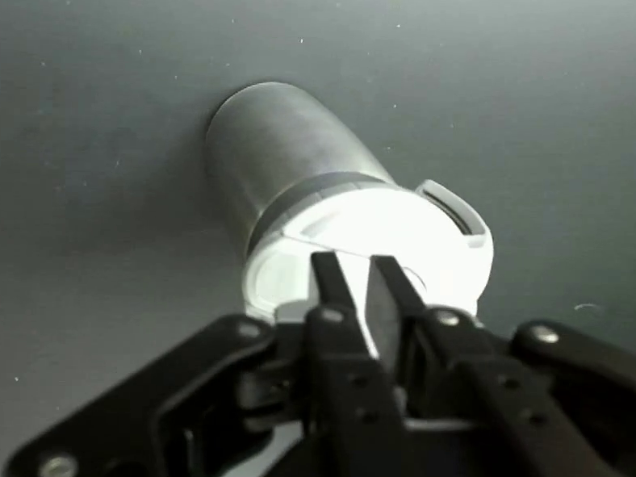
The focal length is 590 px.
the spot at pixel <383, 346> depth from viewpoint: 15.5cm
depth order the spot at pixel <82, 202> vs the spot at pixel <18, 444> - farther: The spot at pixel <18, 444>
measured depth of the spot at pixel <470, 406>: 10.2cm
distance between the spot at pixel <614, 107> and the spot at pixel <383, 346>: 42.5cm
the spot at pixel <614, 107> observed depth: 49.7cm
